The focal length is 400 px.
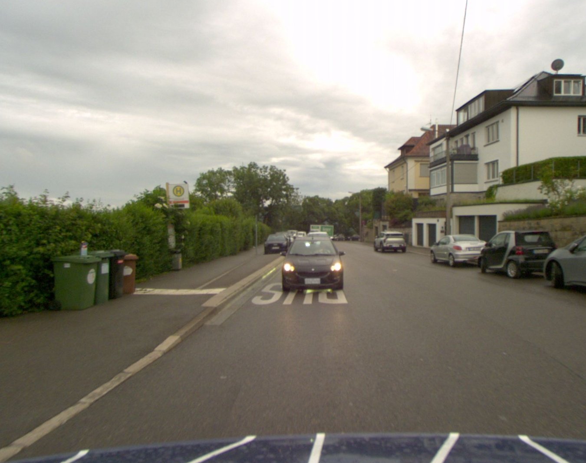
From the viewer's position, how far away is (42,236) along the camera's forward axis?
7.57m

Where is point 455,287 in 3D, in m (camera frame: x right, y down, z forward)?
(4.59, 1.57, 10.73)

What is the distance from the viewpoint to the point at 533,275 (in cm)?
1280

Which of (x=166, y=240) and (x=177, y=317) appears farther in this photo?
(x=166, y=240)

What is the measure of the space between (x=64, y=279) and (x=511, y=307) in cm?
857

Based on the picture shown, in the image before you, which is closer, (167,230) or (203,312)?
(203,312)

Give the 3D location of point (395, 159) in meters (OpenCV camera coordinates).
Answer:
(17.24, -11.86, 64.46)

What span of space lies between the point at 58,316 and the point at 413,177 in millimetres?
52293

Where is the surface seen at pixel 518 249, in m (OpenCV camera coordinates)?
(6.96, 0.54, 11.61)

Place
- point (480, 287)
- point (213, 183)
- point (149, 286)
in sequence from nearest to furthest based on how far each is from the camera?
point (480, 287)
point (149, 286)
point (213, 183)

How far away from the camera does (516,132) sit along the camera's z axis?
29267 millimetres

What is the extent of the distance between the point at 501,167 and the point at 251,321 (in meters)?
30.2

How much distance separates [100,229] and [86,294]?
220cm

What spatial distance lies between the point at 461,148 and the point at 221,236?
24.3m

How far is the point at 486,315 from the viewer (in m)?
7.16

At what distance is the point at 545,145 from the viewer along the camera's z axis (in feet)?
96.0

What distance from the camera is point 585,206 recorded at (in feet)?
48.0

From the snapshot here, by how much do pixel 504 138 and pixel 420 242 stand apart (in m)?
11.0

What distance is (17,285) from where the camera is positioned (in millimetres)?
6981

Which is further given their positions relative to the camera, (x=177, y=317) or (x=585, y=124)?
(x=585, y=124)

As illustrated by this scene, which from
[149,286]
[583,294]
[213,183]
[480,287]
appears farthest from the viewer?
[213,183]

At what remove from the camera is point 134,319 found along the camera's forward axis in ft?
24.5

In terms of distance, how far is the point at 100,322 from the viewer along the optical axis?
712cm
